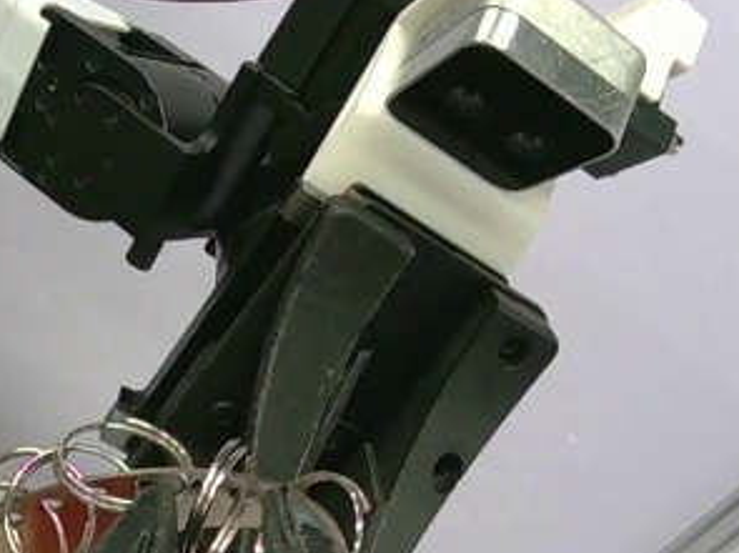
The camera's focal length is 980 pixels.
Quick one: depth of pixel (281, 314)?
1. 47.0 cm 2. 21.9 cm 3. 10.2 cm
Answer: 2
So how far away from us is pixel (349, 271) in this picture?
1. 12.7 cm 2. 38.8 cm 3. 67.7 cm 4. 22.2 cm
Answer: 4
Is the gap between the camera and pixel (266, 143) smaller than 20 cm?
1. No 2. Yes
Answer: 1
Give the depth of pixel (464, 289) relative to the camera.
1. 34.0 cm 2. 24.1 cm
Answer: 2
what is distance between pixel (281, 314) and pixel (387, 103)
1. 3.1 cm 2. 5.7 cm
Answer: 2
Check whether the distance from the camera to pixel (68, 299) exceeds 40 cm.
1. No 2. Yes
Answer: 2
